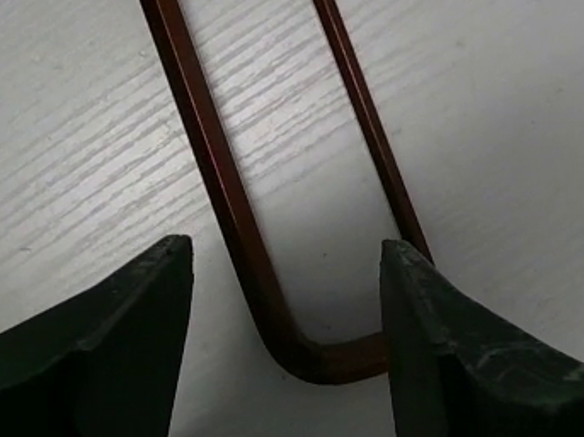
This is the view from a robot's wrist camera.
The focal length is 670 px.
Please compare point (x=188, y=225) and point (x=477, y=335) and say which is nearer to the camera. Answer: point (x=477, y=335)
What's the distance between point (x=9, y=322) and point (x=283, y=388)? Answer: 0.081 m
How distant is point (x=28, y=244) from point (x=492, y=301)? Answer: 0.134 m
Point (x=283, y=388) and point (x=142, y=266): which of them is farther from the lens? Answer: point (x=283, y=388)
